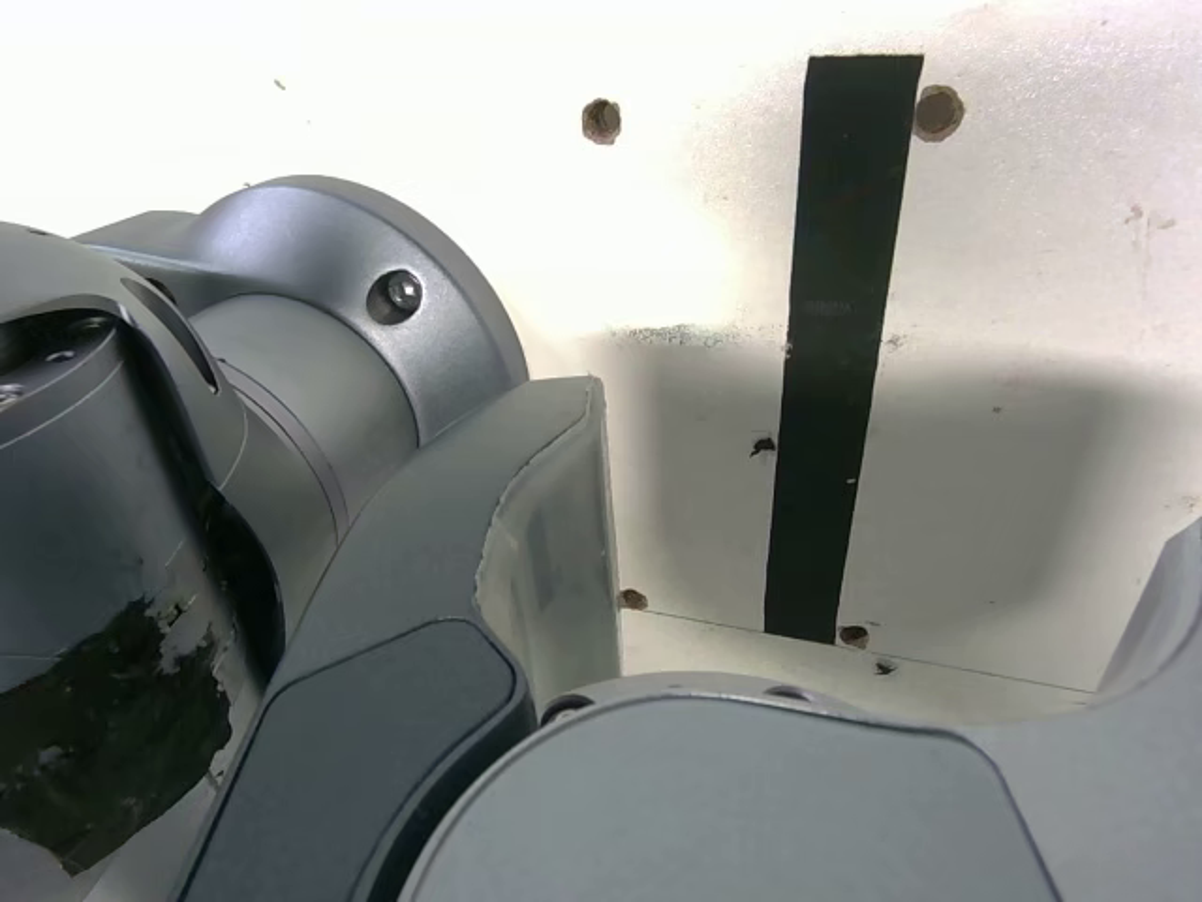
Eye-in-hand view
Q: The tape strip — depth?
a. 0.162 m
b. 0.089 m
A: a
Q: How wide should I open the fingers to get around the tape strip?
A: 0.020 m
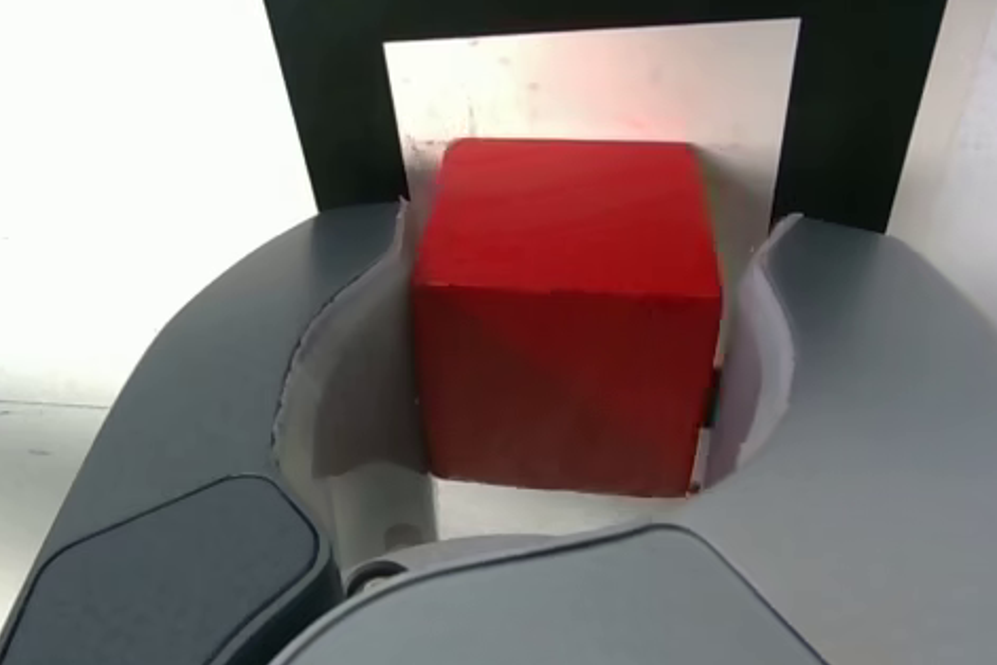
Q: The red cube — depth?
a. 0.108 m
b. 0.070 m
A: a
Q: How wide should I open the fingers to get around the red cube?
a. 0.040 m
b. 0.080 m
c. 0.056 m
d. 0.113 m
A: a
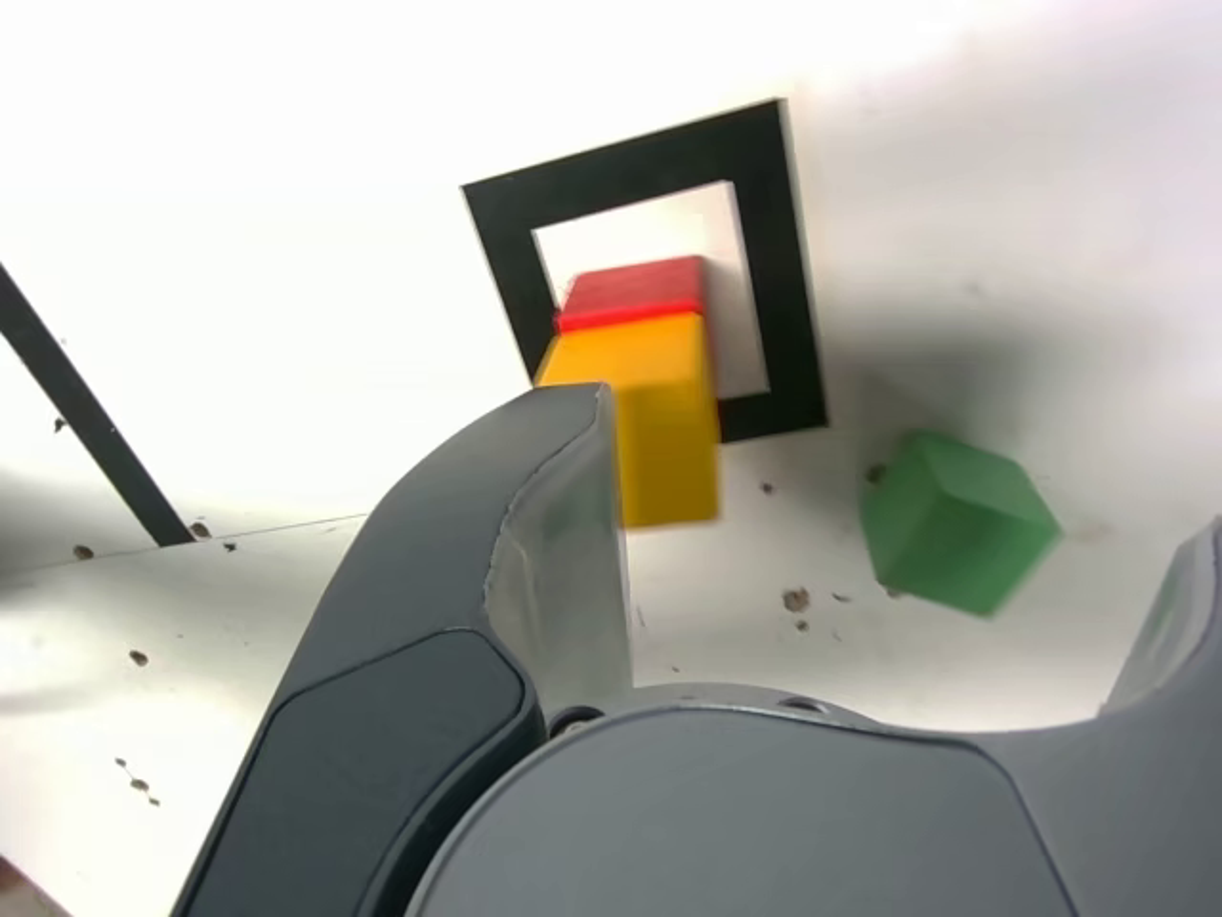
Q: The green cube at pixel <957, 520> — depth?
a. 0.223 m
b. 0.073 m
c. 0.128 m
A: a
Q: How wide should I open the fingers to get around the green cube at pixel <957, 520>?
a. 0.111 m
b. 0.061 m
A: b
